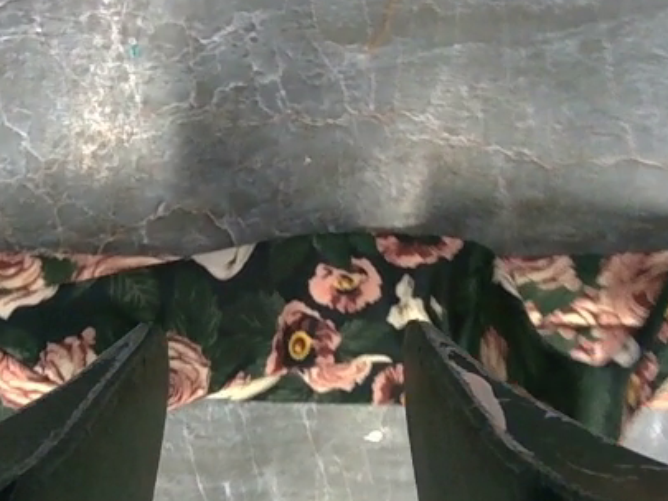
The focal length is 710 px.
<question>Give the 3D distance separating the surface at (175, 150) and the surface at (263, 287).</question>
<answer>Roughly 3.9 cm in a straight line.</answer>
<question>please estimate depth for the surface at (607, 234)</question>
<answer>Around 18.6 cm.</answer>
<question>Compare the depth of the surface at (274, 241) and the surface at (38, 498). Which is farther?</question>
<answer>The surface at (274, 241) is more distant.</answer>
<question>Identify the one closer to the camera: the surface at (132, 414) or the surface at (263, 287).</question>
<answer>Going with the surface at (132, 414).</answer>
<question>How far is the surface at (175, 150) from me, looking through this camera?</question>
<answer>About 16.8 cm.</answer>
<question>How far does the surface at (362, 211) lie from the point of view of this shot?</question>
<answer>About 17.8 cm.</answer>
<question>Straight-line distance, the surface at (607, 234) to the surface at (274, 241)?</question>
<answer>That's roughly 8.5 cm.</answer>
